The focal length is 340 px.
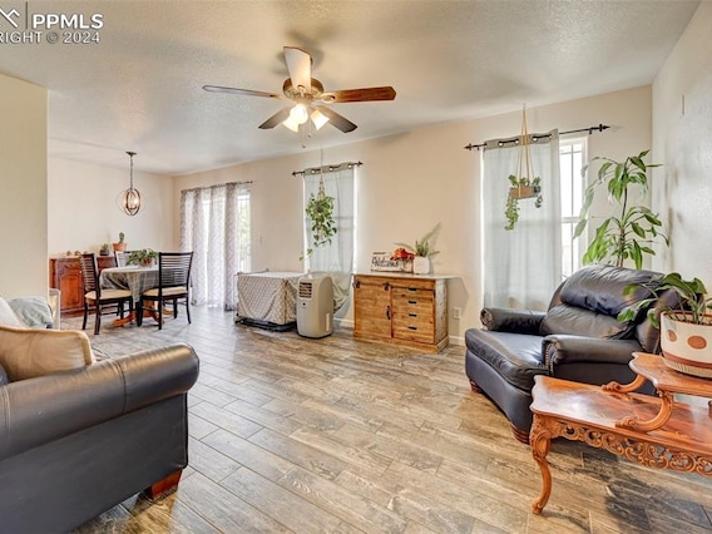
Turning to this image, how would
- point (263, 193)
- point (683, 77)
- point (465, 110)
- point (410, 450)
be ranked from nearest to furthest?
1. point (410, 450)
2. point (683, 77)
3. point (465, 110)
4. point (263, 193)

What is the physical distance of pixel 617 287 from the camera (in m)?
2.26

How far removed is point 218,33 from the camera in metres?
2.22

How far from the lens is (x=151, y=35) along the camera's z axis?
2248 mm

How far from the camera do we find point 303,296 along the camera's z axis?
4.27 m

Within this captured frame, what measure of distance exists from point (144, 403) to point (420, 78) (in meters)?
2.99

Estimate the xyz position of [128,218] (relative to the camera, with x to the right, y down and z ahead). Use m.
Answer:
(-4.29, -0.91, 6.29)

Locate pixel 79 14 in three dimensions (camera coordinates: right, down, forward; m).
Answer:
(-1.69, -1.54, 2.03)

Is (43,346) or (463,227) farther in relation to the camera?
(463,227)

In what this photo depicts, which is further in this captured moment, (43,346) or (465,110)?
(465,110)

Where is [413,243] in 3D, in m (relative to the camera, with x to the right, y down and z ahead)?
(0.71, -0.29, 4.29)

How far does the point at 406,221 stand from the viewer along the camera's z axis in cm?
432

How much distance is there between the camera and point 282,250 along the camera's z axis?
5.52m

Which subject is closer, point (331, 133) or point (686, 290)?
point (686, 290)

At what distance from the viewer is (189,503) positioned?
1525mm

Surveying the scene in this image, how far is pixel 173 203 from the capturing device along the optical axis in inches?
274

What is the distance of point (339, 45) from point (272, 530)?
2810mm

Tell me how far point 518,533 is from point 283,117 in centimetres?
288

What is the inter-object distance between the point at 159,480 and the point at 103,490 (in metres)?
0.24

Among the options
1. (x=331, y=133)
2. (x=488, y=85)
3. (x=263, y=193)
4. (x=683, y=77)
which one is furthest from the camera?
(x=263, y=193)

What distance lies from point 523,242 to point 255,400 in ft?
9.76

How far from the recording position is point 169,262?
4796 millimetres

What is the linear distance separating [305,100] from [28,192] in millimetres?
2608
